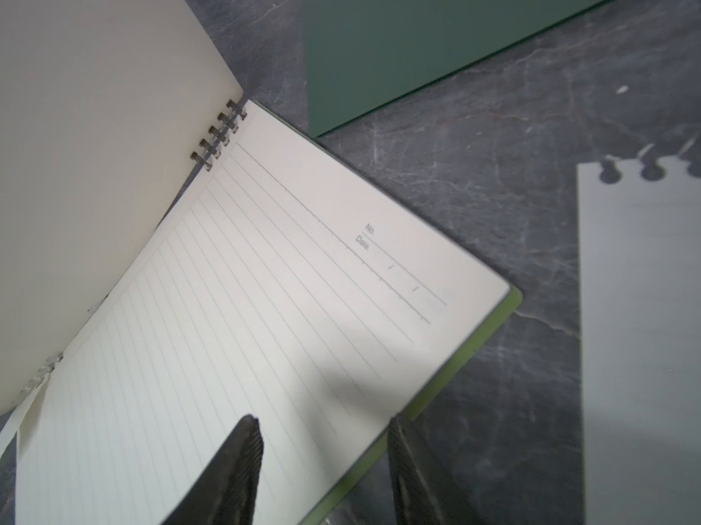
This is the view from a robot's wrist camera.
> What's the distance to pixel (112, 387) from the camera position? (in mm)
160 mm
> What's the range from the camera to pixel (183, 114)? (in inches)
6.2 in
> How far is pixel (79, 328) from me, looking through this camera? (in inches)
7.3 in
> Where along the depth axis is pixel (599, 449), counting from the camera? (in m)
0.084 m
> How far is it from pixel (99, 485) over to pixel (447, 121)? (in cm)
23.9 cm
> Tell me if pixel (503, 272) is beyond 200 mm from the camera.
No
